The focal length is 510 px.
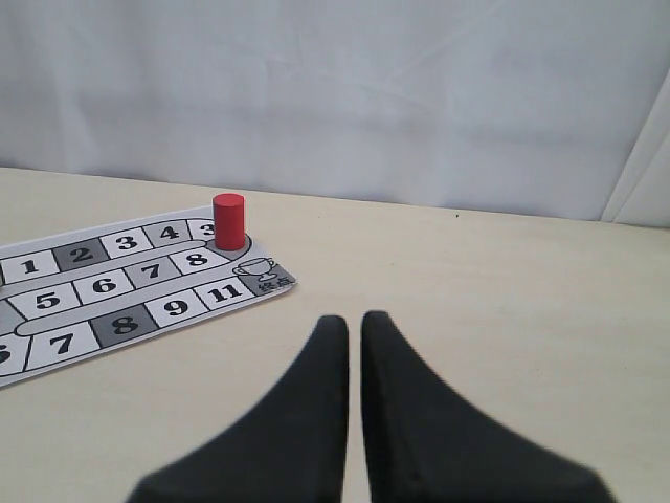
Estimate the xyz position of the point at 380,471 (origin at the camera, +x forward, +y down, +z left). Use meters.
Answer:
(0.086, 0.040, -0.008)

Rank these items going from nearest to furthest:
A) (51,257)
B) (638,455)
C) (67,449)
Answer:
(67,449) → (638,455) → (51,257)

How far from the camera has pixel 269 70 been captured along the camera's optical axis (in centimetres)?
64.8

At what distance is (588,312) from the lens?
0.52 meters

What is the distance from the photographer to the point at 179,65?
0.65 m

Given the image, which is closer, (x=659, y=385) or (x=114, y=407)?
(x=114, y=407)

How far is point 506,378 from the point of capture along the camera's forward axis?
421 millimetres

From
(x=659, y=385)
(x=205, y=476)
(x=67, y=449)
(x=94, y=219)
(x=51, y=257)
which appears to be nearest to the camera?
(x=205, y=476)

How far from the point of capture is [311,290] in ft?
1.68

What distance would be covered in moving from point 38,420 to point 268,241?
0.966ft

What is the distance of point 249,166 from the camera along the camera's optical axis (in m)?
0.71

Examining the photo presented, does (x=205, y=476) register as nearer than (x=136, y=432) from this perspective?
Yes

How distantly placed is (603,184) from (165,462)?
62.2 cm

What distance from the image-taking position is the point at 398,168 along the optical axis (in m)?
0.70

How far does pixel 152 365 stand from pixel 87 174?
42.4 centimetres

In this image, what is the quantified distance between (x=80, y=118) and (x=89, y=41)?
104 mm

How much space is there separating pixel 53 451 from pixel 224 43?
480 millimetres

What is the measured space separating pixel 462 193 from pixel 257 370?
0.42 metres

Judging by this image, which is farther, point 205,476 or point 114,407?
point 114,407

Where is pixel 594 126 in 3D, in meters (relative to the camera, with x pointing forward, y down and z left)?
(0.654, -0.131, -0.327)

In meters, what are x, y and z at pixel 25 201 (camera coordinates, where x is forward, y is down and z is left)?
(0.635, -0.035, 0.376)

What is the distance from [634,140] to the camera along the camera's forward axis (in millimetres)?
660

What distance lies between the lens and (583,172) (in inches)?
26.91
